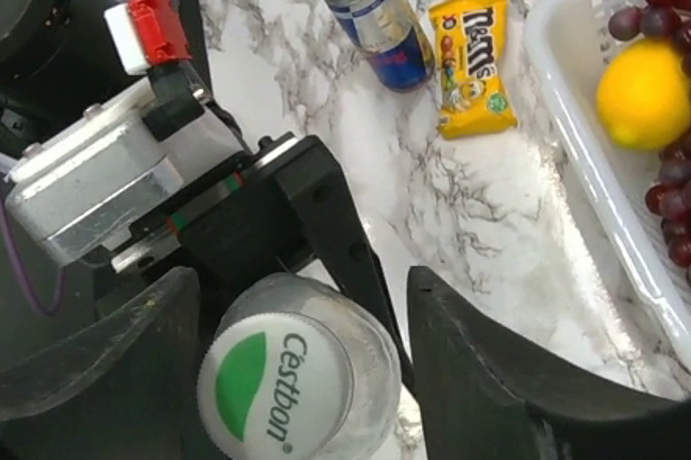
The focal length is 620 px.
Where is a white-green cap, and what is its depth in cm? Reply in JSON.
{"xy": [275, 380], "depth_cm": 12.5}
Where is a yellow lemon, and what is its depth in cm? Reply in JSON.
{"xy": [643, 102], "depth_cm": 37.9}
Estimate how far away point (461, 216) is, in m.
0.476
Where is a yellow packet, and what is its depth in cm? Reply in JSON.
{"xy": [469, 24], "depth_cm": 50.7}
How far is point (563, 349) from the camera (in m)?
0.415
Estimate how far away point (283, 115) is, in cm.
58.2
